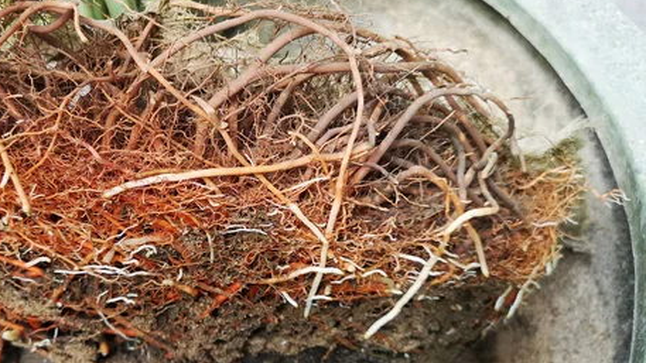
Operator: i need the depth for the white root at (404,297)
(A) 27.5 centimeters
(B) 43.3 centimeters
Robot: (B)
